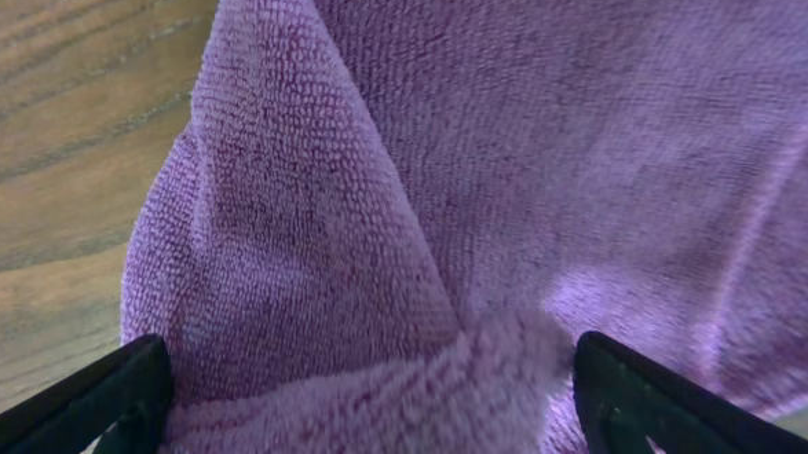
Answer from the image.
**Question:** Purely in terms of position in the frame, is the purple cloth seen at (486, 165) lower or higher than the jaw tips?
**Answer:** higher

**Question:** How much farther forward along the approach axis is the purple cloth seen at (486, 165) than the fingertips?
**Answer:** 3.2 cm

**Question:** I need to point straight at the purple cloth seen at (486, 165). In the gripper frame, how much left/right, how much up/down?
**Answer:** right: 3.0 cm and up: 3.4 cm

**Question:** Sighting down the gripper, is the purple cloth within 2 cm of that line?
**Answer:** no

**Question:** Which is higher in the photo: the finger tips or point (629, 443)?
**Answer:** the finger tips

